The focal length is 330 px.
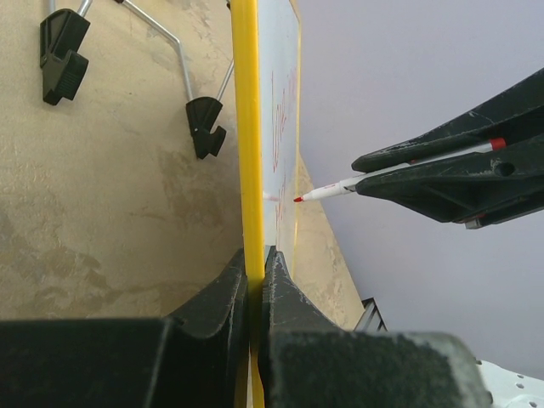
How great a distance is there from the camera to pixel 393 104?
2.001 feet

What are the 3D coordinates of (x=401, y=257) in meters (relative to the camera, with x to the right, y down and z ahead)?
(0.236, 0.096, 0.627)

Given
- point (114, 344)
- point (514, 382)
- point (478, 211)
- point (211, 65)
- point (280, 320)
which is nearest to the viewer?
point (114, 344)

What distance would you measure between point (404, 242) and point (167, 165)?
1.562ft

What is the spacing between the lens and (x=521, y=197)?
199mm

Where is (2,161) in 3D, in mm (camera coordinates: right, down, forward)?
(-159, -26, 189)

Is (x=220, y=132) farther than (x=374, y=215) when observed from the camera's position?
No

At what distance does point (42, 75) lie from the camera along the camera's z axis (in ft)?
0.765

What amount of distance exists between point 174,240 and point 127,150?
8.4cm

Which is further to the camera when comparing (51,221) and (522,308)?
(522,308)

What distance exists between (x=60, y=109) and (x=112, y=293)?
137mm

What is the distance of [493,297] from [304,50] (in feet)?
1.906

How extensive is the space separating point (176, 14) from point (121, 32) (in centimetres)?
14.4

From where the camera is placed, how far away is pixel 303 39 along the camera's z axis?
2.191 feet

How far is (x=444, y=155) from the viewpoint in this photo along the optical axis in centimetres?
20.3

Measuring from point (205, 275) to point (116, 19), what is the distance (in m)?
0.271

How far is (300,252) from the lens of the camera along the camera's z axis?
18.86 inches

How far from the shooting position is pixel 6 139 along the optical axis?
19.6 cm

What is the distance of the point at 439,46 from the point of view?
0.571 m

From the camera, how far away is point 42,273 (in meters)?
0.184

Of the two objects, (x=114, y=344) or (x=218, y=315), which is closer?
(x=114, y=344)

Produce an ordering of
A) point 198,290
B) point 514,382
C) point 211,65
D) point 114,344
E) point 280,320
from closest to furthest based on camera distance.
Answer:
point 114,344, point 280,320, point 198,290, point 514,382, point 211,65

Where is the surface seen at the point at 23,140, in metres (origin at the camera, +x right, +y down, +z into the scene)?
(-0.158, -0.041, 0.204)
